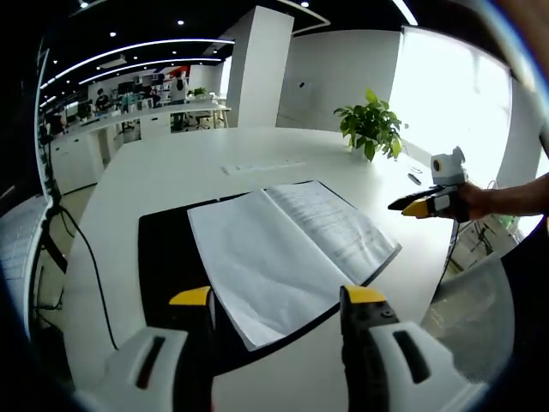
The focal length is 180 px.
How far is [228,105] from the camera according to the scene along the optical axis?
8.780 ft

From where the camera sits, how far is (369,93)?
2.412 ft

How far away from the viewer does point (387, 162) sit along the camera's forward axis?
0.960m

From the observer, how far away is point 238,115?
8.367 ft

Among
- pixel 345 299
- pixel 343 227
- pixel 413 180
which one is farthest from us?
pixel 413 180

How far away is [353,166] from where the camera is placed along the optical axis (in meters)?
0.726

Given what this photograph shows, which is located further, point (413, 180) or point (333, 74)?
point (333, 74)

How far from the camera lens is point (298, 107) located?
310.2 cm

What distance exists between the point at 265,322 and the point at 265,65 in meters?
3.083

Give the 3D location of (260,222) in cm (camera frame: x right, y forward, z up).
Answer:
(-3.2, 34.2, -3.2)

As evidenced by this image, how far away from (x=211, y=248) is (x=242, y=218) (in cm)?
9.1

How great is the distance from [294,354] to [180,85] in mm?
4879

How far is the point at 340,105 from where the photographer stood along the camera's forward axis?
2.464m

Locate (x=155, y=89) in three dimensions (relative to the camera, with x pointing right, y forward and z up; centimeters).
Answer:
(-304.5, 306.7, 291.6)

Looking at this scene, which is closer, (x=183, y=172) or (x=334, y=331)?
(x=334, y=331)

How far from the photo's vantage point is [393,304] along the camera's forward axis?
0.222 metres

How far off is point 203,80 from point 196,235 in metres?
7.385

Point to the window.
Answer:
[442,90]
